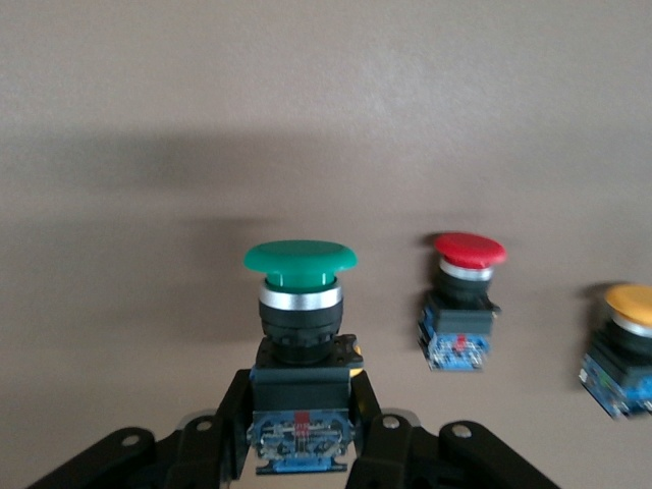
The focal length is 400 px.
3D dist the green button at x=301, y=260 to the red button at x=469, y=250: 0.121 m.
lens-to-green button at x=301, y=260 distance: 0.128 m.
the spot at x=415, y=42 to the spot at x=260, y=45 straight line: 0.080 m.
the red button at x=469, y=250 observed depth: 0.214 m.
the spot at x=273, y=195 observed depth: 0.224 m.
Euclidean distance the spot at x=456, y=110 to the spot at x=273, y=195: 0.112 m.
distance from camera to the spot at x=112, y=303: 0.238 m.
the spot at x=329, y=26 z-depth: 0.201 m.
